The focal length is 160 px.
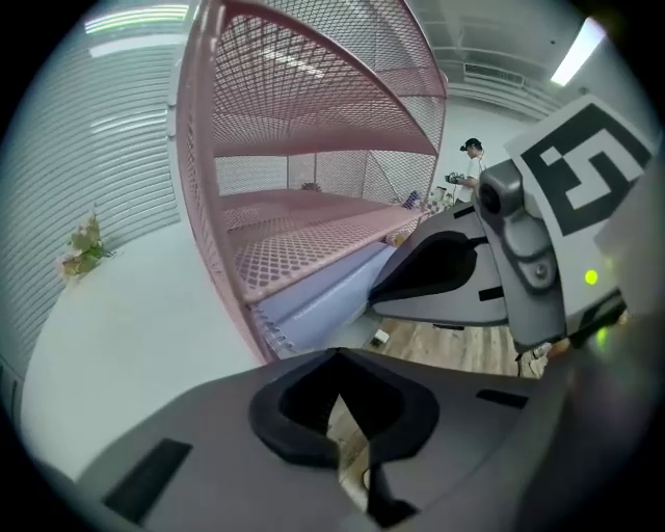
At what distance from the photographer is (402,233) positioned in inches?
9.76

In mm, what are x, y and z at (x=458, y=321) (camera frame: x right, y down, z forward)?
(78, 33, 81)

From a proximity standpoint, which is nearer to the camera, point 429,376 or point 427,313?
point 429,376

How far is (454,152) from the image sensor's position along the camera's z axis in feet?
6.035

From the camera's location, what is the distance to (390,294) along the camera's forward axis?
0.408 feet

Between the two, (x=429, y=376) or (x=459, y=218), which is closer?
(x=429, y=376)

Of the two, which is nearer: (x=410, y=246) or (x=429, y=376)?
(x=429, y=376)

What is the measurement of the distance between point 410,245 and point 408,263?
17 millimetres

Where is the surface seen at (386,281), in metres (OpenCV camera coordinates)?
(0.045, 0.011, 0.135)

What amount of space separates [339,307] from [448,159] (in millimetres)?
3236

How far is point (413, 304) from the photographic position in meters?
0.106

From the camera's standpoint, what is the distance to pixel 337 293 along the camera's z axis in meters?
0.131

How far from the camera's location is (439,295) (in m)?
0.094

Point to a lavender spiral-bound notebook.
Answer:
[322,296]

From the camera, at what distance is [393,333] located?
1.033 m

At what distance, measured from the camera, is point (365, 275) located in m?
0.156

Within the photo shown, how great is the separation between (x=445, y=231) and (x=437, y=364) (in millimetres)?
1150

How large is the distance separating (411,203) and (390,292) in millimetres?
219
